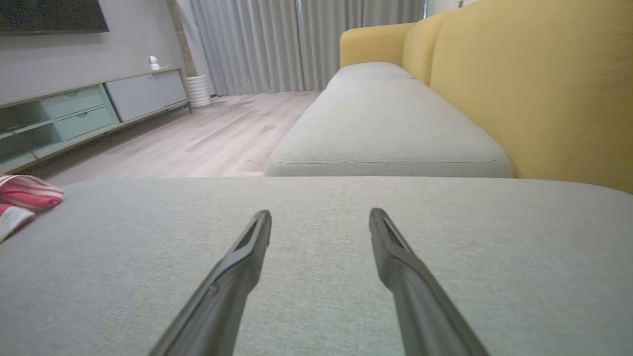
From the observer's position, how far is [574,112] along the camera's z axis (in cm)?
38.8

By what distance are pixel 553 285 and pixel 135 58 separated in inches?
131.76

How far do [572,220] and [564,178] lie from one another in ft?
0.828

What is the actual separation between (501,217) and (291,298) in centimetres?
23.9

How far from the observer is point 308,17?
3.031 meters

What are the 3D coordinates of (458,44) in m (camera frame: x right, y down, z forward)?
(0.534, -0.583, 0.902)

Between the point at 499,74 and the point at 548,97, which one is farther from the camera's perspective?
the point at 499,74

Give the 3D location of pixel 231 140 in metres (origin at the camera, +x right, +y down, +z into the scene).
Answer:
(-0.634, -0.432, 1.812)

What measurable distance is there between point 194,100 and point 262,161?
86.19 inches

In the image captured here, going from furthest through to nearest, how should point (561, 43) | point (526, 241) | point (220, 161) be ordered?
point (220, 161), point (561, 43), point (526, 241)

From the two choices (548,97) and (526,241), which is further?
(548,97)

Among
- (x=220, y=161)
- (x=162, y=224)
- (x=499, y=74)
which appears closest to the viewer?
(x=162, y=224)

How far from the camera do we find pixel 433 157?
1.648 feet

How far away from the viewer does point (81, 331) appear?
18.7cm

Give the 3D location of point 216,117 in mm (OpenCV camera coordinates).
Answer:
(-1049, -843, 2535)

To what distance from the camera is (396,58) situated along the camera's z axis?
7.654ft

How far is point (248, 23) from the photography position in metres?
3.182

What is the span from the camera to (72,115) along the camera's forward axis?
163.5cm

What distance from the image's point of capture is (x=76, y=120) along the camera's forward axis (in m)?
1.671

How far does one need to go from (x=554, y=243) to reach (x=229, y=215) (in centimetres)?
34.2

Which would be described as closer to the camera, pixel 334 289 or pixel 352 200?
pixel 334 289

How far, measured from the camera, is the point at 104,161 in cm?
169.7

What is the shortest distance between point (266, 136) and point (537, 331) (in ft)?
6.026
